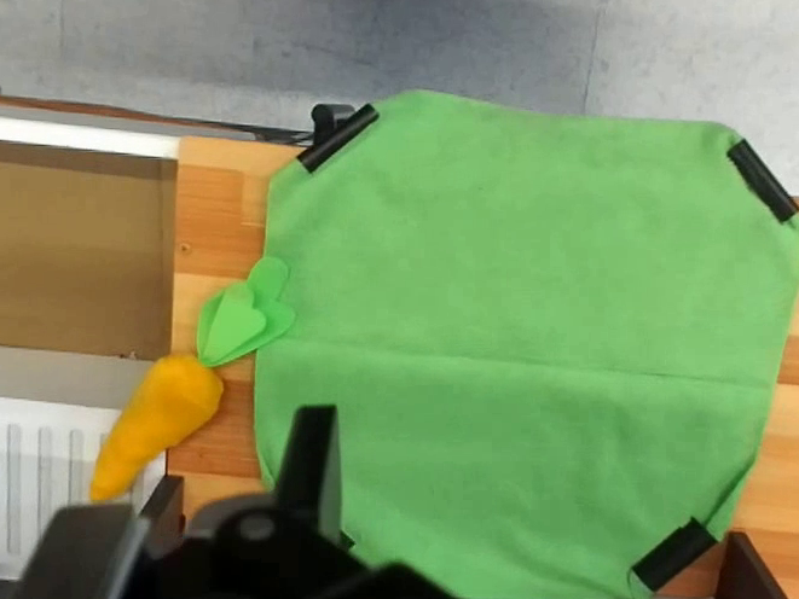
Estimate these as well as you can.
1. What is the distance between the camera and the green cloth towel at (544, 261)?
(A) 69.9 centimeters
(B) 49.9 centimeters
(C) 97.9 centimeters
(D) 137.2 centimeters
(B)
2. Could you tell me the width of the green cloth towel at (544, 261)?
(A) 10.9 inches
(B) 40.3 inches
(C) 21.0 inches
(A)
